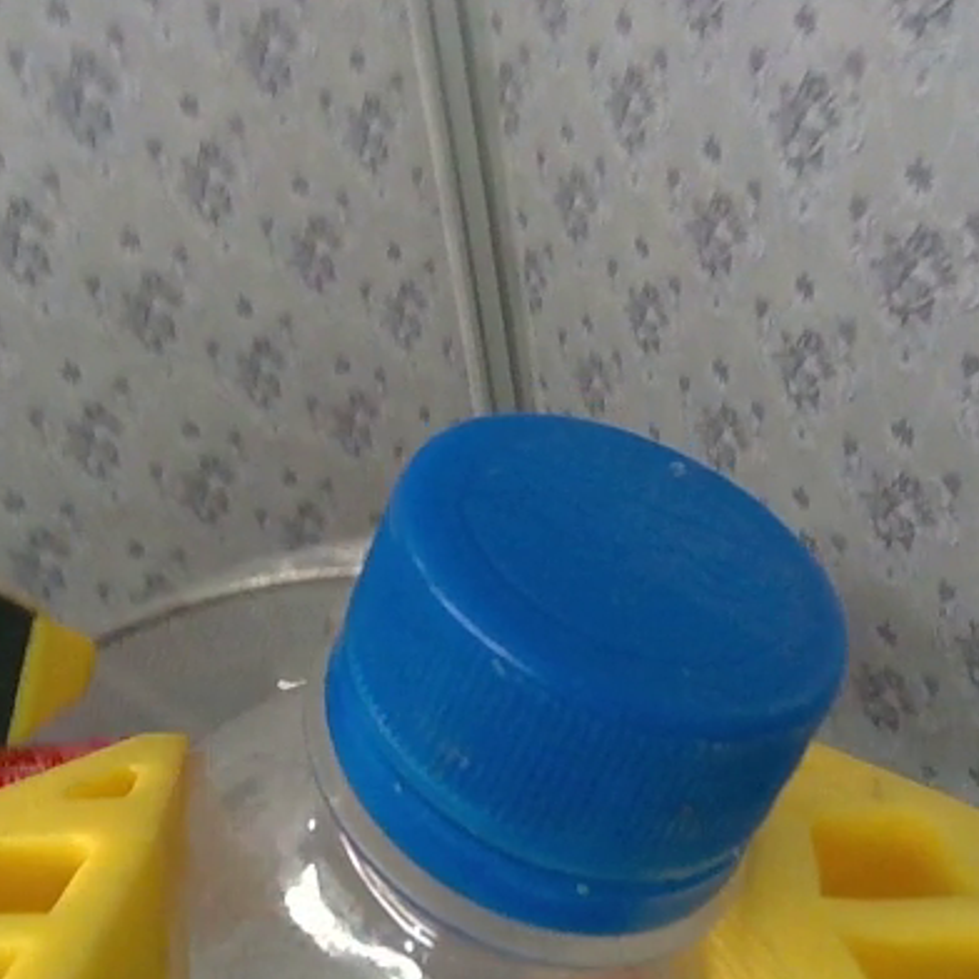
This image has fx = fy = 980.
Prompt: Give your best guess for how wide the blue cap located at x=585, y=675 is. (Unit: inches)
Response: 1.1

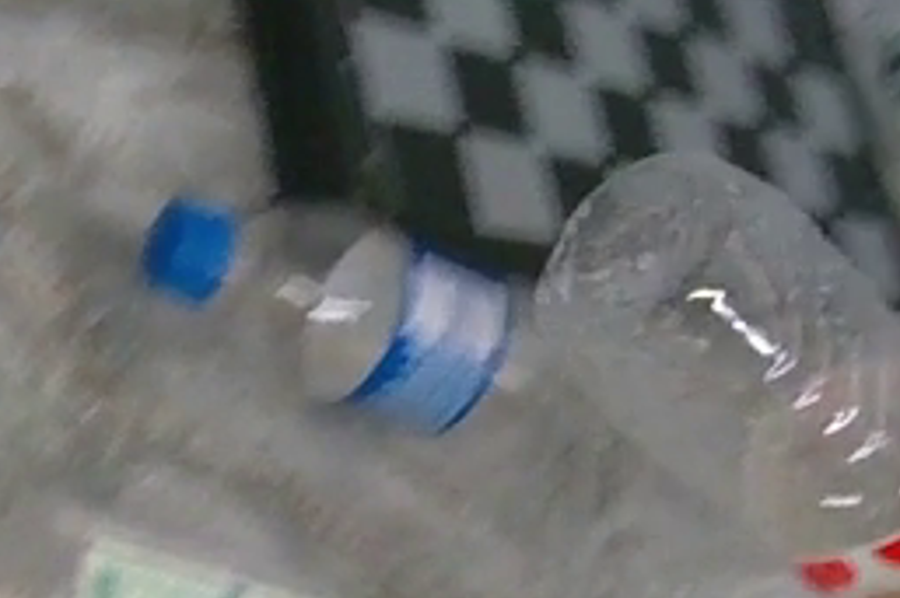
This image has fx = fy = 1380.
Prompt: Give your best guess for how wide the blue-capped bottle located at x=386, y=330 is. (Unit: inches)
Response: 2.5

